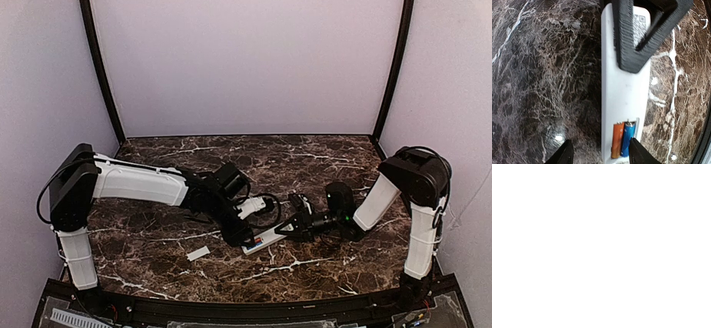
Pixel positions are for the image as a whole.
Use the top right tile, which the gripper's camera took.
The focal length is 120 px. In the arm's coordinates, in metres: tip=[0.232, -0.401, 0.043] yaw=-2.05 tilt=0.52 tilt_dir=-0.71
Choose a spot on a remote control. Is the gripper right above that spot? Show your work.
Remote control: pixel (625, 99)
Spot straight below the gripper: (601, 143)
Offset right in the picture ≈ 0.017 m
Offset up in the picture ≈ 0.041 m
Picture right, in the arm's axes = (cos(yaw), sin(yaw)) = (cos(-2.05), sin(-2.05)) = (-0.461, -0.887)
Picture up, in the arm's axes = (-sin(yaw), cos(yaw)) = (0.887, -0.461)
Move = offset right × picture right + offset up × picture up = 0.017 × (-0.461, -0.887) + 0.041 × (0.887, -0.461) = (0.029, -0.034) m
Target = tip + move = (0.232, -0.401) + (0.029, -0.034) = (0.261, -0.435) m
Length of the move = √(0.029² + (-0.034)²) = 0.045 m
Lined up (within 0.02 m)? 0.045 ≥ 0.02, so no
